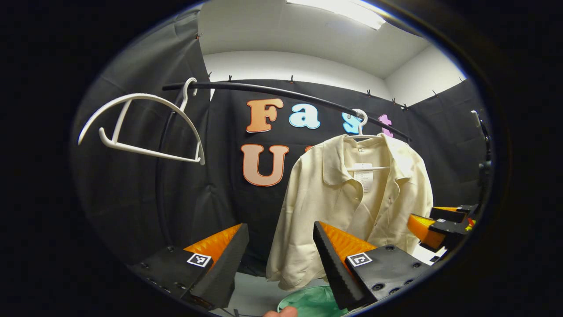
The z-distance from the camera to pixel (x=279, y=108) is 41.5 inches.
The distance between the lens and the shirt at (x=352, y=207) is 13.0 inches.
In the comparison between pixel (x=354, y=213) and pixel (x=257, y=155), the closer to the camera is pixel (x=354, y=213).
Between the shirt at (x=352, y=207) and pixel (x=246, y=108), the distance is 41.8 inches.
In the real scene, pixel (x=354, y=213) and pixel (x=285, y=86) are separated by 46.9 inches, point to point.
